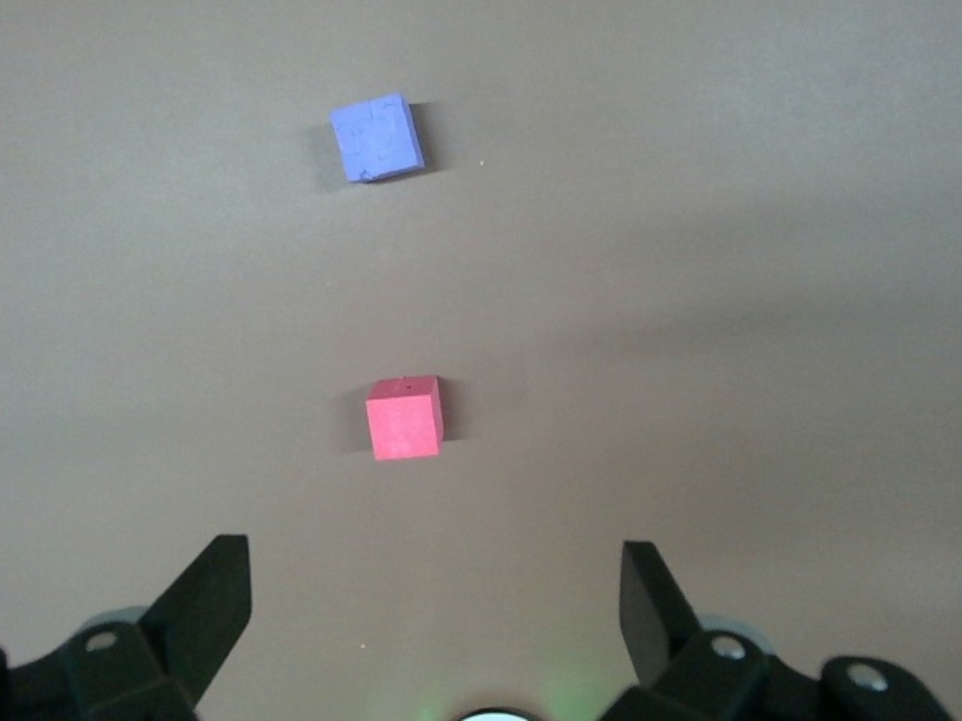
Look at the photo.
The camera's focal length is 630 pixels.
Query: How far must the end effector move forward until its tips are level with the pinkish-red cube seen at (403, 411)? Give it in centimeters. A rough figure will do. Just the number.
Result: 40
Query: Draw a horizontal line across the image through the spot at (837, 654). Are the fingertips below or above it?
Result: above
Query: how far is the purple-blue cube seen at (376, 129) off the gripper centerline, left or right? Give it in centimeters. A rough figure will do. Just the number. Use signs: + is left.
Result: 7
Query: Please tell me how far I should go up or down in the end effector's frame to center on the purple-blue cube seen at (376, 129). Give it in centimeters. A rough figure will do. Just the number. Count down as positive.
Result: -20
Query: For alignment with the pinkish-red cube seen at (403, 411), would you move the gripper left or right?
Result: left
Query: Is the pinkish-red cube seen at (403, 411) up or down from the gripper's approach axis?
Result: down
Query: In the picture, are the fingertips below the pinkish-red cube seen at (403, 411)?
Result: yes
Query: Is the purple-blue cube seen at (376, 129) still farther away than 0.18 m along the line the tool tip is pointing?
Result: yes
